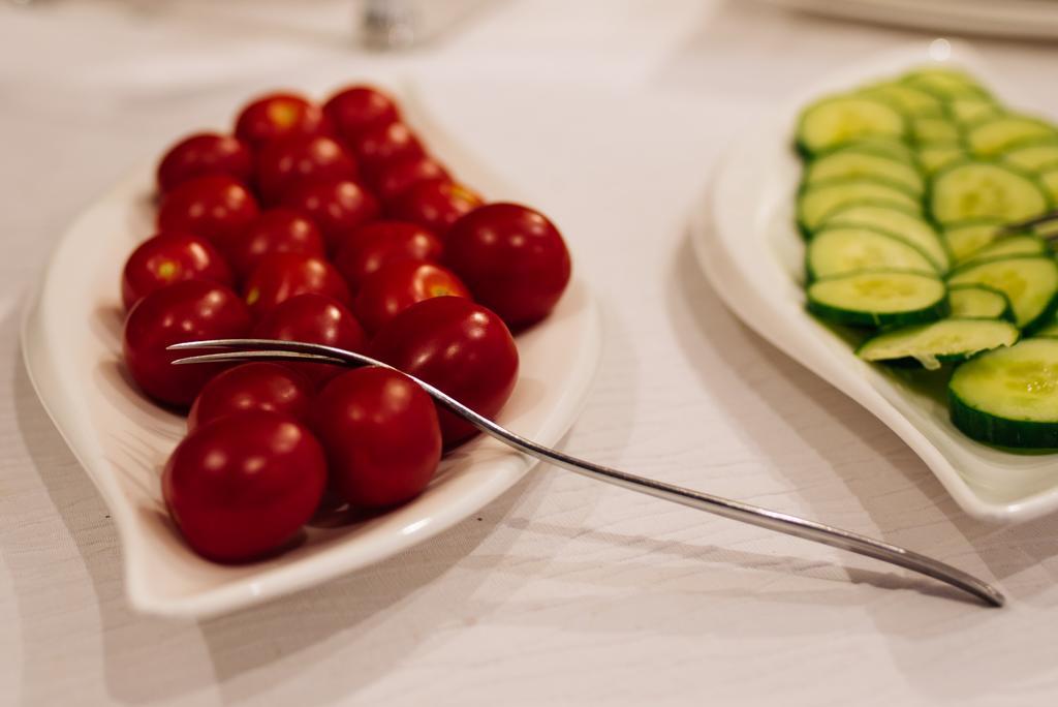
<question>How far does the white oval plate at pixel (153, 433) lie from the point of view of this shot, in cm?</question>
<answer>That's 33.6cm.</answer>
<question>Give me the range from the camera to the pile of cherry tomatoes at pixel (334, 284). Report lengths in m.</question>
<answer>Estimated at 0.375m.</answer>
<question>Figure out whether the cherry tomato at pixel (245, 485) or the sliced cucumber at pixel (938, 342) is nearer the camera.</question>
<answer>The cherry tomato, I think.</answer>
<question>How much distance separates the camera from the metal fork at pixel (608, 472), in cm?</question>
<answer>I'd say 32.2cm.</answer>
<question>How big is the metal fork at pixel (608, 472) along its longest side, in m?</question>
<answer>Estimated 0.187m.</answer>
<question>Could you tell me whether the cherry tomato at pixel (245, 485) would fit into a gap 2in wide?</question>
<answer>Yes</answer>
